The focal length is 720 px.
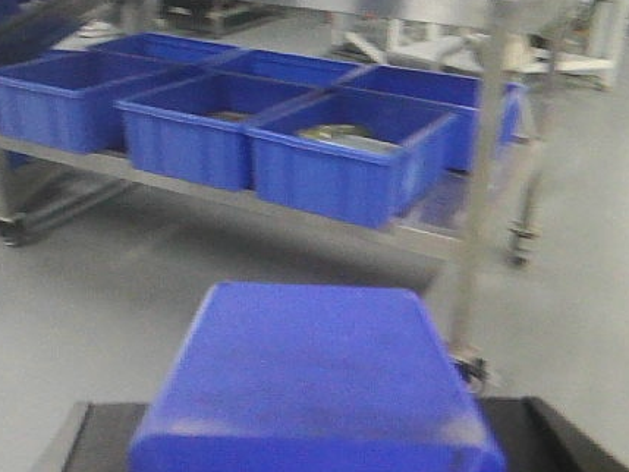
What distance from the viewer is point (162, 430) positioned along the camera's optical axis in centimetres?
7.9

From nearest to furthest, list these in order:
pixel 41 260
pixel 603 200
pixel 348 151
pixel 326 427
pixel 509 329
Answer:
pixel 326 427, pixel 348 151, pixel 509 329, pixel 41 260, pixel 603 200

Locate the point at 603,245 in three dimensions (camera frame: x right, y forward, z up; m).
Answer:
(0.907, 2.301, -0.031)

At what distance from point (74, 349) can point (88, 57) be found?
35.91 inches

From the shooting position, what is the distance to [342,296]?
119 millimetres

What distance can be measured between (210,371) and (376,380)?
0.070ft

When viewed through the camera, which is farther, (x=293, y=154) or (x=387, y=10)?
(x=293, y=154)

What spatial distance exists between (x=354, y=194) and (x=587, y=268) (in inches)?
39.58

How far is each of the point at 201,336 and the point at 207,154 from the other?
1.587 meters

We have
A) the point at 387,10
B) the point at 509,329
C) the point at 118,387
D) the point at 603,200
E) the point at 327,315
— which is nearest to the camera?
the point at 327,315

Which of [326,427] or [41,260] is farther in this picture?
[41,260]

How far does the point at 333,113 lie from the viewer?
6.039ft

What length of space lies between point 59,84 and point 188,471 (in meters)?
2.265

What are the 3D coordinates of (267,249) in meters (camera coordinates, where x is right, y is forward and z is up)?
(-0.145, 2.238, -0.043)

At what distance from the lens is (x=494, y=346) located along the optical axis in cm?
186.2

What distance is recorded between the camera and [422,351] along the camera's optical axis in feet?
0.331

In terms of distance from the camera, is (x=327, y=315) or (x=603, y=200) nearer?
(x=327, y=315)

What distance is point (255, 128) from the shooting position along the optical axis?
5.267 feet

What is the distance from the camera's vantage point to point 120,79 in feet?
6.940

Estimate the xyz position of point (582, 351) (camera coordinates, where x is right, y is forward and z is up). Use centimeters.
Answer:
(67.9, 184.8, -29.3)

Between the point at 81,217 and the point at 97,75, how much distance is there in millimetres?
478

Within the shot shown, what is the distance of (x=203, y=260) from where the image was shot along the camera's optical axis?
85.93 inches

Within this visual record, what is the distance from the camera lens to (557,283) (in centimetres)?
210.2
